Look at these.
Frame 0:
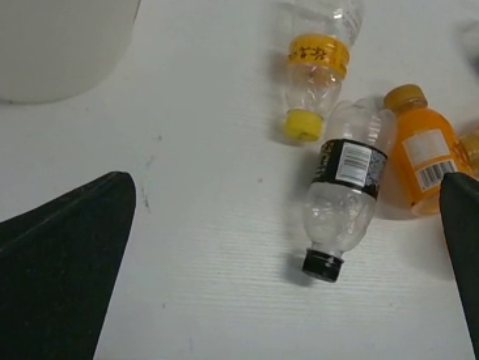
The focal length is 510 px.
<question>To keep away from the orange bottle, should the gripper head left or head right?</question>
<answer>left</answer>
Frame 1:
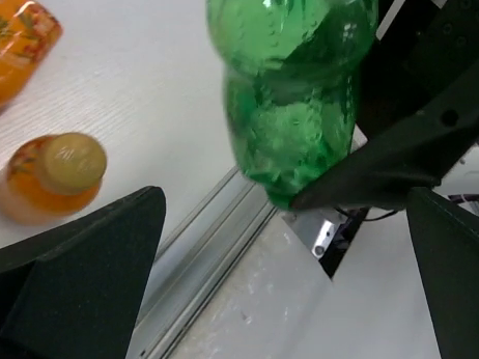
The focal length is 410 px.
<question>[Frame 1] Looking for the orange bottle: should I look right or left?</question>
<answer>left</answer>
